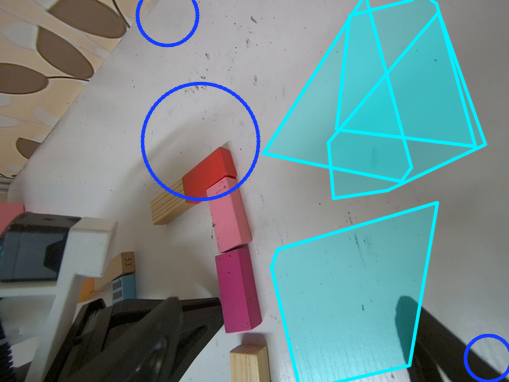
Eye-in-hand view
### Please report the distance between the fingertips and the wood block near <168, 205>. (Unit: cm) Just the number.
20.5

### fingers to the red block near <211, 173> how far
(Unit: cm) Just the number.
15.7

